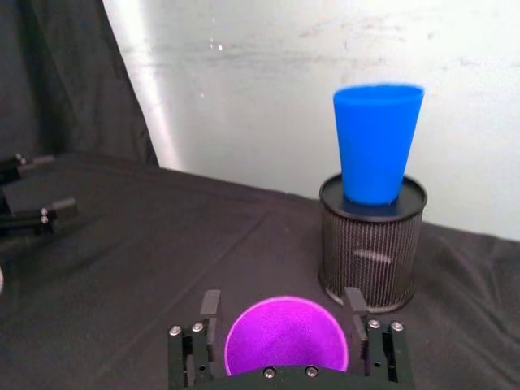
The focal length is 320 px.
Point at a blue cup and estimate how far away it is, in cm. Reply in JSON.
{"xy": [376, 115], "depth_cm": 20.9}
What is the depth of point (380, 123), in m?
0.210
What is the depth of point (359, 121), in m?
0.217
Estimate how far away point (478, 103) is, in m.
0.545
